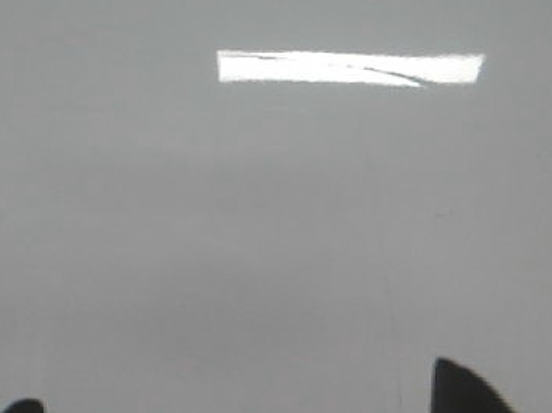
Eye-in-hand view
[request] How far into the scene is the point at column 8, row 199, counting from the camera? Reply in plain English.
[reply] The picture puts the point at column 8, row 199 at a depth of 393 millimetres.
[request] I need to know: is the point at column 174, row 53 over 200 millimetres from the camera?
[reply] yep
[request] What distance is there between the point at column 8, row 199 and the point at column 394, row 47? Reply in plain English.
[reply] The distance separating the point at column 8, row 199 and the point at column 394, row 47 is roughly 211 millimetres.
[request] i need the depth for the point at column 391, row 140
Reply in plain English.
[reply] The point at column 391, row 140 has a depth from the camera of 387 millimetres.
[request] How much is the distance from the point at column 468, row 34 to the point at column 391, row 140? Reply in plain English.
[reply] The point at column 391, row 140 lies at a distance from the point at column 468, row 34 of about 62 millimetres.
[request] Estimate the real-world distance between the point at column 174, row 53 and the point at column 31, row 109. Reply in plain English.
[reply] The actual distance between the point at column 174, row 53 and the point at column 31, row 109 is close to 79 millimetres.
